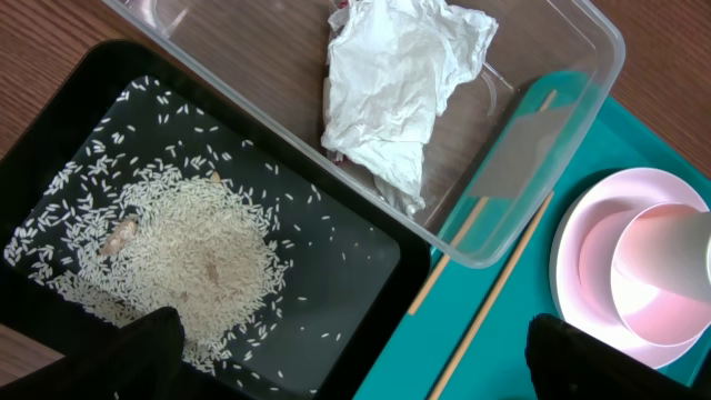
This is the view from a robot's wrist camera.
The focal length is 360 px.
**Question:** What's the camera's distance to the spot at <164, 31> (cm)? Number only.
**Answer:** 26.9

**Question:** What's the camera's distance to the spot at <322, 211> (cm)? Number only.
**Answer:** 28.8

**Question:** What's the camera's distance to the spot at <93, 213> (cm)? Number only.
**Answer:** 25.5

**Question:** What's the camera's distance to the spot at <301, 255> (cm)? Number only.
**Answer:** 28.4

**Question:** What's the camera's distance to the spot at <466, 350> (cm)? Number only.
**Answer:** 31.2

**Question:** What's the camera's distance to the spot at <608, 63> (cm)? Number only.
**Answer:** 22.5

